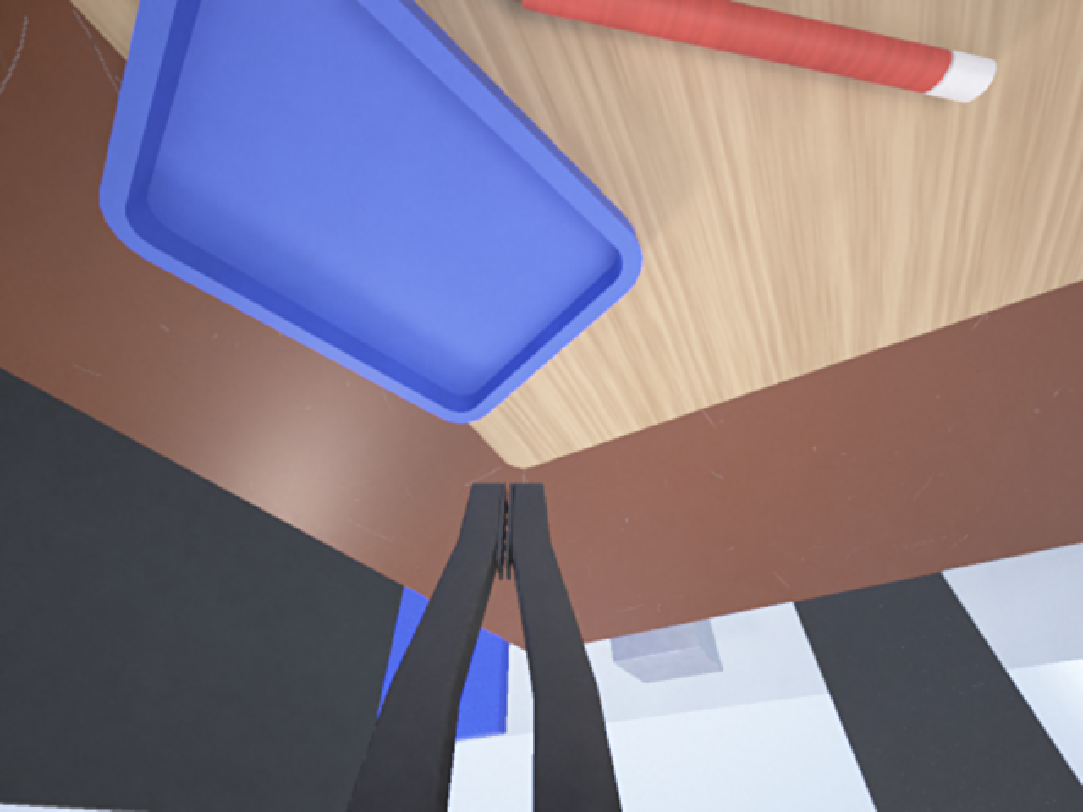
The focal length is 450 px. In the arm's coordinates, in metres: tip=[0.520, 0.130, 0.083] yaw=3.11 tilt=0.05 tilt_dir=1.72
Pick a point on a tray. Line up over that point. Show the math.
Tray: at (361, 193)
Where the gripper would land: (514, 384)
Gap right in the image ≈ -0.047 m
Gap up in the image ≈ 0.073 m
Image right, in the arm's axes = (cos(yaw), sin(yaw)) = (cos(3.11), sin(3.11)) = (-1.000, 0.032)
Image up, in the arm's axes = (-sin(yaw), cos(yaw)) = (-0.032, -1.000)
Move = gap right · image right + gap up · image up = -0.047 · (-1.000, 0.032) + 0.073 · (-0.032, -1.000) = (0.045, -0.075) m
New position = tip + move = (0.520, 0.130) + (0.045, -0.075) = (0.565, 0.055) m
Length of the move = √(0.045² + (-0.075)²) = 0.087 m
Already lined up (within 0.02 m)? 0.087 ≥ 0.02, so no
